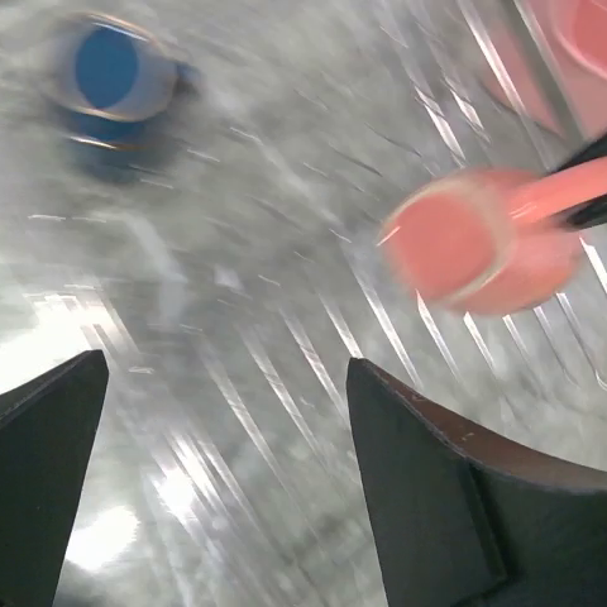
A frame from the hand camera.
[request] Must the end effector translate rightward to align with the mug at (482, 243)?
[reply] yes
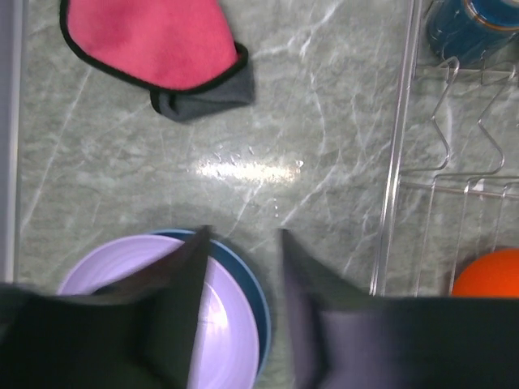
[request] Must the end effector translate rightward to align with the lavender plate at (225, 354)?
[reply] no
